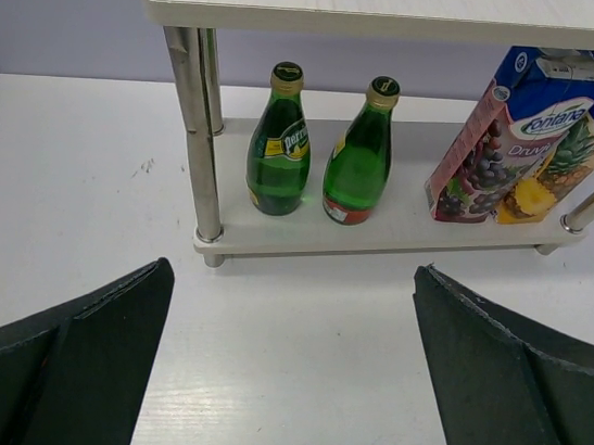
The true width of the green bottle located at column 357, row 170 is 2.2 inches.
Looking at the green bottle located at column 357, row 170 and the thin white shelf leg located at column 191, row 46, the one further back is the green bottle.
